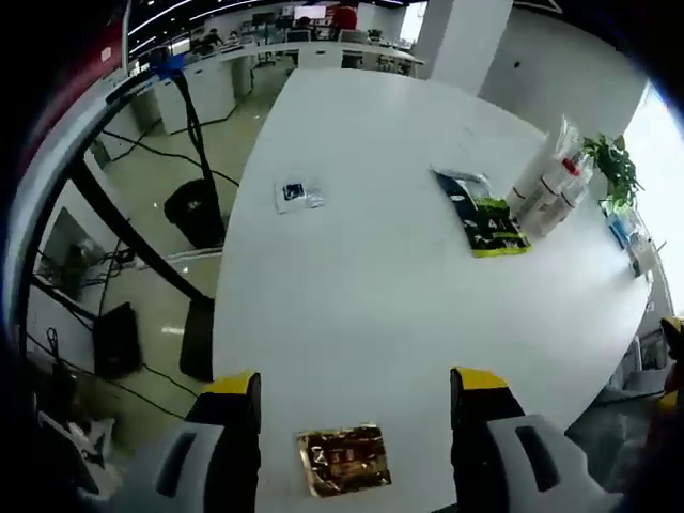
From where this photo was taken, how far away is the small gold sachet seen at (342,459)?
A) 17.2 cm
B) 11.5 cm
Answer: B
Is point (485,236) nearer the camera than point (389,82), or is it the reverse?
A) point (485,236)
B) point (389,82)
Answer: A
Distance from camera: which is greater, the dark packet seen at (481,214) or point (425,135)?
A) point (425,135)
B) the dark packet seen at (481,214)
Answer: A
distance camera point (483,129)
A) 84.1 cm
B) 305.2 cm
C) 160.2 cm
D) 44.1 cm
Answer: D
